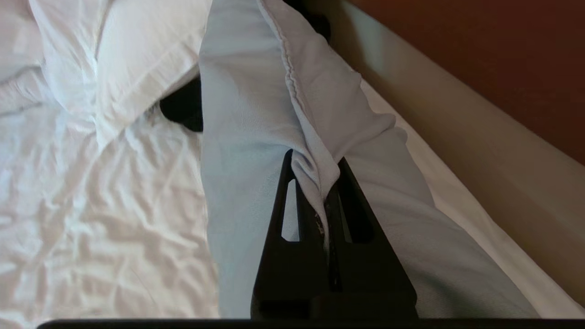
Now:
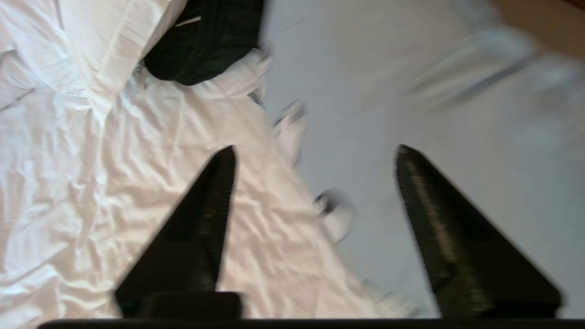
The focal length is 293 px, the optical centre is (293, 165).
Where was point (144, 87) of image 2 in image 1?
[152, 124]
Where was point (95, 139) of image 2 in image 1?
[86, 162]
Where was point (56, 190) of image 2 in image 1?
[26, 205]
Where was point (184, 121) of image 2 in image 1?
[181, 163]
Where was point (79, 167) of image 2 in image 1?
[59, 186]
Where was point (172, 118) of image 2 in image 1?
[171, 158]
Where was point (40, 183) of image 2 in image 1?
[11, 194]
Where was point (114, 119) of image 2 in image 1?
[112, 148]
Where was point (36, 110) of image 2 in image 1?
[36, 123]
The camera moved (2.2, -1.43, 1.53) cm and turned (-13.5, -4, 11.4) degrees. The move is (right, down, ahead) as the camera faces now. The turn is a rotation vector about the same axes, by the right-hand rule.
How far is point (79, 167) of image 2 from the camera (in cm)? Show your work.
In image 1: (59, 186)
Lens distortion: small
With the camera's turn undone = (59, 186) rotated by (13.5, 4, -11.4) degrees = (94, 159)
Parallax in x = 94 - 79 = 15 px
Pixels from centre = 94 - 293 = -199 px
Depth = (focal length * move right - pixels from centre * move ahead) / parallax = (293 * 2.2 - (-199) * 1.53) / 15 = (644.6 - (-304.47)) / 15 = 949.07 / 15 = 63.3 cm
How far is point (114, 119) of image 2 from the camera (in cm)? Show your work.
In image 1: (112, 148)
Lens distortion: small
With the camera's turn undone = (112, 148) rotated by (13.5, 4, -11.4) degrees = (128, 114)
Parallax in x = 128 - 114 = 14 px
Pixels from centre = 128 - 293 = -165 px
Depth = (focal length * move right - pixels from centre * move ahead) / parallax = (293 * 2.2 - (-165) * 1.53) / 14 = (644.6 - (-252.45)) / 14 = 897.05 / 14 = 64.1 cm
